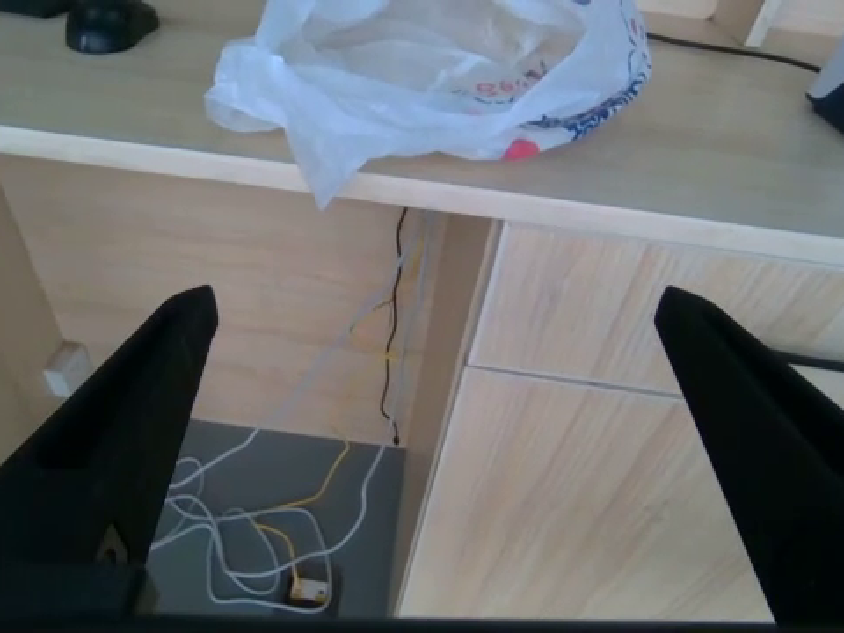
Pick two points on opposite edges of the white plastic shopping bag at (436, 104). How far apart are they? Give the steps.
Real size: about 27.7 cm
Opposite edges: (206, 104), (626, 104)
Size in the image = 626 - 206 = 420 px
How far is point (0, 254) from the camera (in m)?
0.98
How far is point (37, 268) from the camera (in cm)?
107.3
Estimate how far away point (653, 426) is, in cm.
48.3
